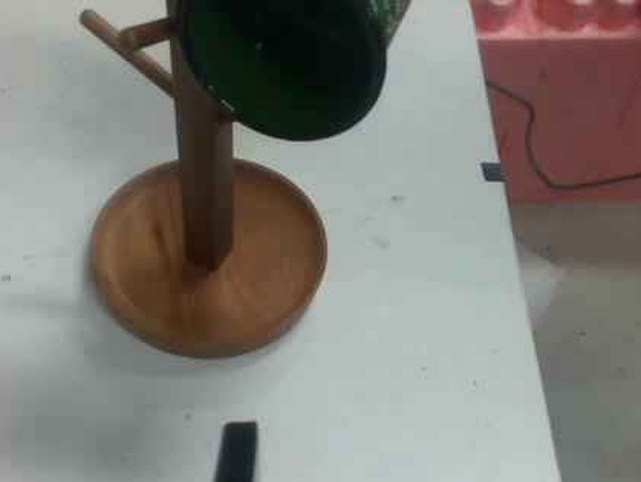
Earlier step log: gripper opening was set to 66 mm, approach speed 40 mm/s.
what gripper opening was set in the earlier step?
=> The gripper opening was set to 66 mm.
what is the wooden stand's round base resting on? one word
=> Table
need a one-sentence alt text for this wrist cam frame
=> A green mug hangs from a wooden stand with a round base on a white table.
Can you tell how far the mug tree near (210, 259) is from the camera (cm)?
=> 57.7 cm
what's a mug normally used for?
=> Holding drinks
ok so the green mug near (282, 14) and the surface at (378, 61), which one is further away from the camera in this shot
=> the green mug near (282, 14)
